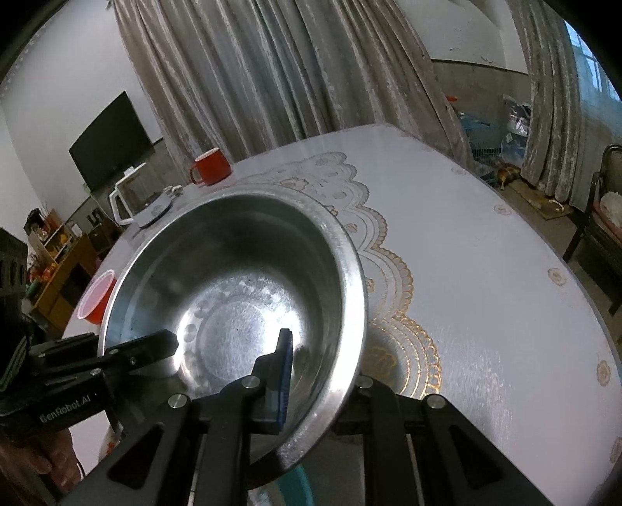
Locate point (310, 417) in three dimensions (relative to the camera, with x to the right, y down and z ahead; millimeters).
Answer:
(1, 46, 66)

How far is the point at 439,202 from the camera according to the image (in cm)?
27.4

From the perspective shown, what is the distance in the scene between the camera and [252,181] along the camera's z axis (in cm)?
51.4

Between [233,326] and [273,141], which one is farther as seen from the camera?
[273,141]

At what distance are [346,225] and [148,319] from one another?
243 millimetres

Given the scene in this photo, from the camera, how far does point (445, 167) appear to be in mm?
335

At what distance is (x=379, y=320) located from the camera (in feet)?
0.631

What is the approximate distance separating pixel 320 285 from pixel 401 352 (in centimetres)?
9.5

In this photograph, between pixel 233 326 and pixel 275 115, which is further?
pixel 275 115

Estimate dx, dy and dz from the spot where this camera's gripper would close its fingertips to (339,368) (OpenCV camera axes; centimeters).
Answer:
(1.0, -0.5, -5.6)

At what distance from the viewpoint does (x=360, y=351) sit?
74 millimetres

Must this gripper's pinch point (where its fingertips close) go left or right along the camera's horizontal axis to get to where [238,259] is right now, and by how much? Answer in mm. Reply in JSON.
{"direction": "left", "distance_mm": 50}

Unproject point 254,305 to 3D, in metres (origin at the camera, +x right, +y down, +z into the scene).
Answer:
(-0.035, 0.023, 0.159)

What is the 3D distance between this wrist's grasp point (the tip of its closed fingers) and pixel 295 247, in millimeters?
52

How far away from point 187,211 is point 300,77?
1675 mm

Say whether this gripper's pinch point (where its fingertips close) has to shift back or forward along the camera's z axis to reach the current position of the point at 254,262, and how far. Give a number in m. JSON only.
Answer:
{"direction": "forward", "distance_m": 0.039}

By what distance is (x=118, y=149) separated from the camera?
57.15 inches

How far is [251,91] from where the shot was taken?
1.281 metres

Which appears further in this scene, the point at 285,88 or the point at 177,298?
the point at 285,88

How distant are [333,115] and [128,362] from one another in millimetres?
1823

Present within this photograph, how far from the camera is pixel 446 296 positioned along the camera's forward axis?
18.6 cm

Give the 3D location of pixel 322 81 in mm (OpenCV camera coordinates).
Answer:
(117, -1332, 1277)

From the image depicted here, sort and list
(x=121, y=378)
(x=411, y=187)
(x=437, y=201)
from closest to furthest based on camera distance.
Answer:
1. (x=121, y=378)
2. (x=437, y=201)
3. (x=411, y=187)

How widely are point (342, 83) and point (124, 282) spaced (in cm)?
178.2

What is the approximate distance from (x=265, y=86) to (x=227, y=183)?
1.282 meters

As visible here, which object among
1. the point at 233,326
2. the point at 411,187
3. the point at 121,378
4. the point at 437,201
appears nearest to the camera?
the point at 121,378

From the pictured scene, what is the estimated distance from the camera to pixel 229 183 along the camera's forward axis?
0.565 meters
